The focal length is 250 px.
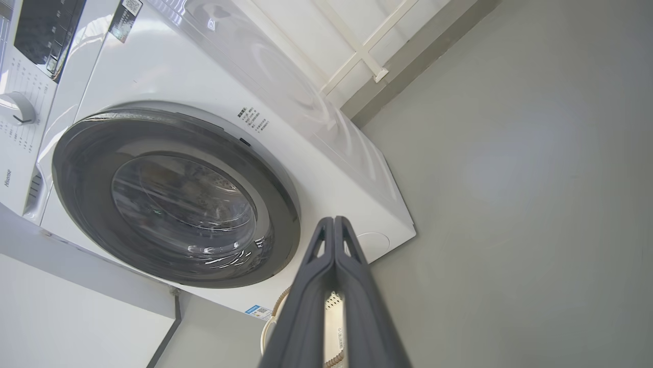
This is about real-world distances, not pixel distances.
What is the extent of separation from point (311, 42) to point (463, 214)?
2.796 feet

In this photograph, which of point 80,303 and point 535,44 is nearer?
point 535,44

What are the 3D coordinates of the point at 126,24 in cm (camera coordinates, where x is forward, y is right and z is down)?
(31.1, -25.4, -20.2)

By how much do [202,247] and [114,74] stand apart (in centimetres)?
39.5

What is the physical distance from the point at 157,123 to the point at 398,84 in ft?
3.046

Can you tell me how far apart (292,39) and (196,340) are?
1.404 metres

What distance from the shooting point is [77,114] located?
1.242 feet

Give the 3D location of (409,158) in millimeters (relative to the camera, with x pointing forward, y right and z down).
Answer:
(775, 264, -73)

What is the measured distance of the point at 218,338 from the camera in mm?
1023

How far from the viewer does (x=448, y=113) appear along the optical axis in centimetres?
76.8

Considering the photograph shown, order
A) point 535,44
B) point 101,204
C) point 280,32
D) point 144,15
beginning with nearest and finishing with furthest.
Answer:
1. point 144,15
2. point 101,204
3. point 535,44
4. point 280,32

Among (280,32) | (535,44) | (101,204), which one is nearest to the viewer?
(101,204)

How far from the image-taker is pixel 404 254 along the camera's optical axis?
1.924 feet

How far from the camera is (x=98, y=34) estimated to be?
0.316 meters

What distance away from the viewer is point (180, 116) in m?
0.353

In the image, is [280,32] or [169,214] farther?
[280,32]

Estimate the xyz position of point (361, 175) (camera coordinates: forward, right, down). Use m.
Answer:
(0.510, 0.075, -0.014)

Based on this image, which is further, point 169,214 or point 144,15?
point 169,214

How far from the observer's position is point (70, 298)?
122.2cm

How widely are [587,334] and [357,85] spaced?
105.0 centimetres

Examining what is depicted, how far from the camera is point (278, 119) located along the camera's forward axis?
1.289ft

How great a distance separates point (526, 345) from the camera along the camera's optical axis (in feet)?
1.102

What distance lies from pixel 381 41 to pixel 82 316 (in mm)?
1986
